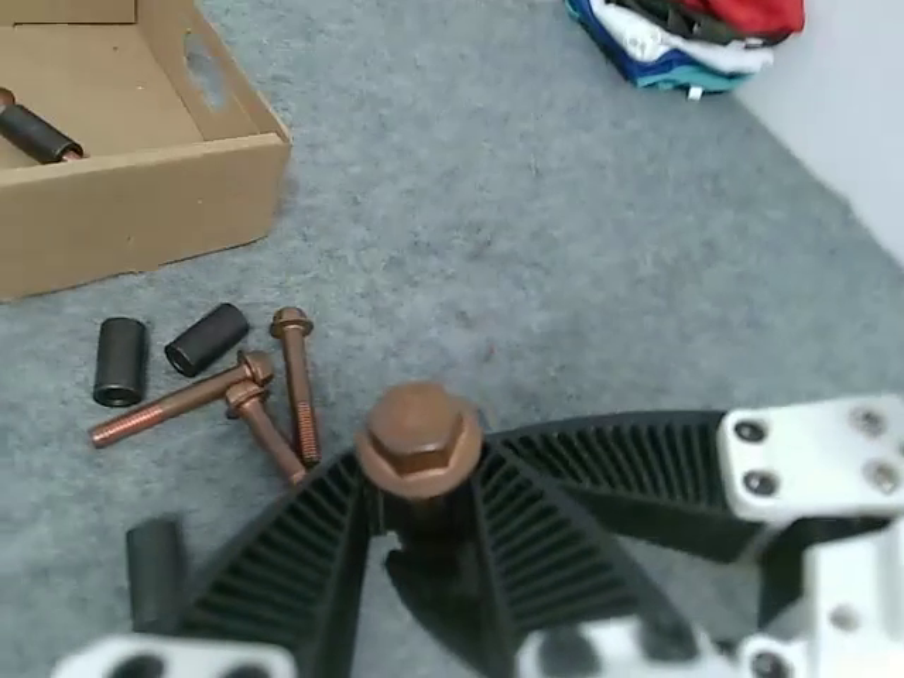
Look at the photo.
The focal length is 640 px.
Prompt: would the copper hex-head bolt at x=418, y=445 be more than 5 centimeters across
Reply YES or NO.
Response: NO

